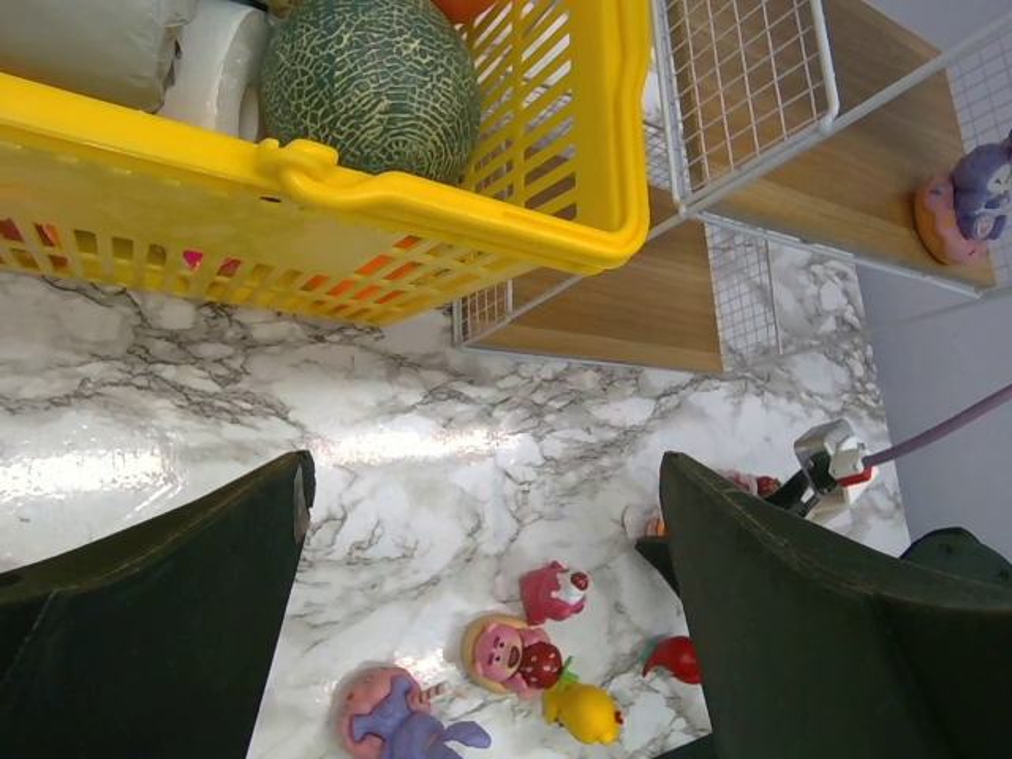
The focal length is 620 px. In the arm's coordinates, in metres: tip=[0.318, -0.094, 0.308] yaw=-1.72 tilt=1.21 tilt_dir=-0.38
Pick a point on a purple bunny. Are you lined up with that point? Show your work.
Purple bunny: pixel (982, 177)
Going straight down, the gripper lands at: (261, 523)
Error right in the picture ~ 0.323 m
Error up in the picture ~ 0.191 m
Picture right, in the arm's axes = (cos(yaw), sin(yaw)) = (cos(-1.72), sin(-1.72)) = (-0.149, -0.989)
Picture up, in the arm's axes = (-sin(yaw), cos(yaw)) = (0.989, -0.149)
Move = error right * picture right + error up * picture up = 0.323 * (-0.149, -0.989) + 0.191 * (0.989, -0.149) = (0.141, -0.348) m
Goal = tip + move = (0.318, -0.094) + (0.141, -0.348) = (0.459, -0.442) m
Length of the move = sqrt(0.141**2 + (-0.348)**2) = 0.375 m
Lined up (within 0.02 m)? 0.375 >= 0.02, so no
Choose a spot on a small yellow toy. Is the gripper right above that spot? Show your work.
Small yellow toy: pixel (585, 710)
Going straight down, the gripper lands at: (261, 523)
Error right in the picture ~ 0.221 m
Error up in the picture ~ -0.125 m
Picture right, in the arm's axes = (cos(yaw), sin(yaw)) = (cos(-1.72), sin(-1.72)) = (-0.149, -0.989)
Picture up, in the arm's axes = (-sin(yaw), cos(yaw)) = (0.989, -0.149)
Move = error right * picture right + error up * picture up = 0.221 * (-0.149, -0.989) + (-0.125) * (0.989, -0.149) = (-0.157, -0.200) m
Goal = tip + move = (0.318, -0.094) + (-0.157, -0.200) = (0.161, -0.294) m
Length of the move = sqrt((-0.157)**2 + (-0.200)**2) = 0.254 m
Lined up (within 0.02 m)? 0.254 >= 0.02, so no
